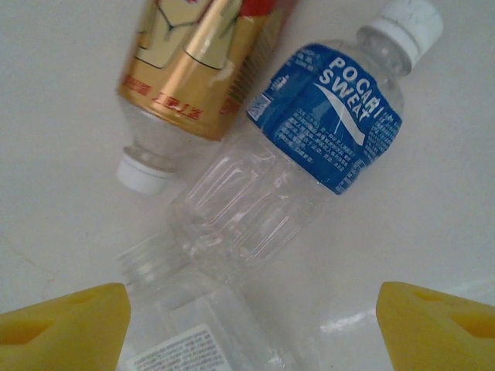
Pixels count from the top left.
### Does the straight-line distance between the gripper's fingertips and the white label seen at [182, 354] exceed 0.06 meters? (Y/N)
Y

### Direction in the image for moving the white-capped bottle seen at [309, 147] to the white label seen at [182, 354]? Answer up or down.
Down

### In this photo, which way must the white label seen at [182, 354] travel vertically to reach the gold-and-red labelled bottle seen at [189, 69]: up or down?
Up

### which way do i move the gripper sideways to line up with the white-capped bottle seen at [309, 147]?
Right

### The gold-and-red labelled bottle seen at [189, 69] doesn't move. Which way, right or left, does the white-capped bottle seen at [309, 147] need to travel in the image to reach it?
Left

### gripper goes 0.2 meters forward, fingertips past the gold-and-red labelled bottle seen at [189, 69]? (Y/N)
Y

